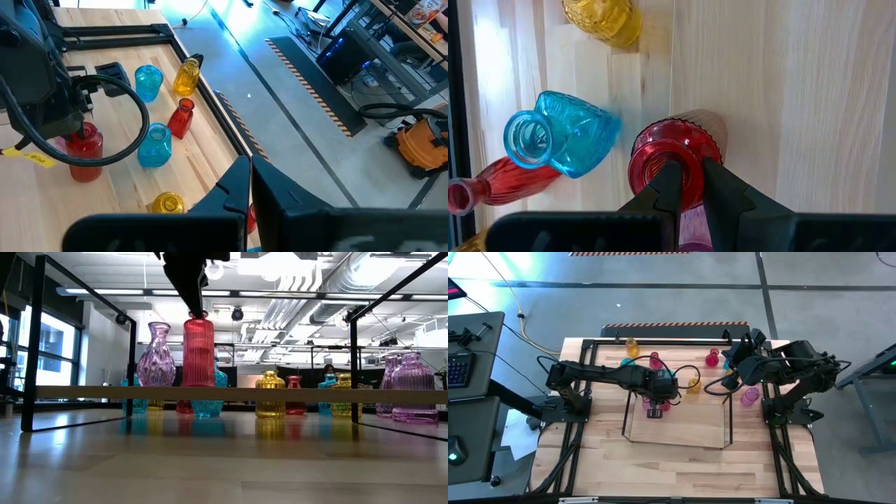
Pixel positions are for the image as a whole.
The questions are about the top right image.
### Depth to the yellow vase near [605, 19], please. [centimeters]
22.0 cm from the camera.

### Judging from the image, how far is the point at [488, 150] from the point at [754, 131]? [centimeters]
Looks like 37.4 cm.

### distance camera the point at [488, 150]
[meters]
That's 0.335 m.

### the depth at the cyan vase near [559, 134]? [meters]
I'd estimate 0.185 m.

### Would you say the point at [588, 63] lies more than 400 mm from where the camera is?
No

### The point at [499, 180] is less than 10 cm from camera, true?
No

